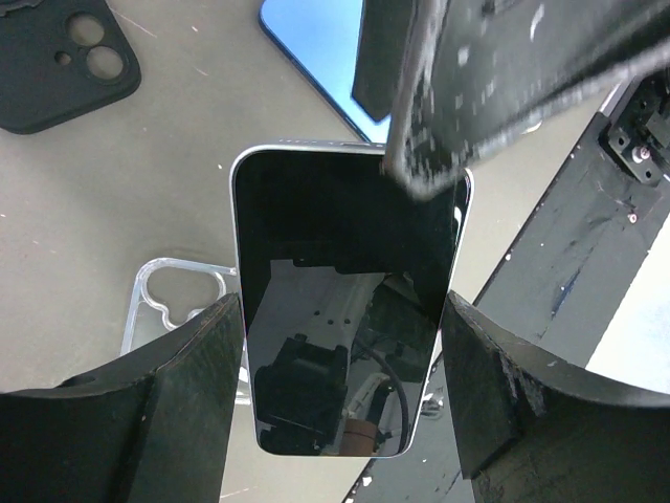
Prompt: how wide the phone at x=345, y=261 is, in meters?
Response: ~0.07 meters

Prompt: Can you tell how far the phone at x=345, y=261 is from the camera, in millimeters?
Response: ~128 millimeters

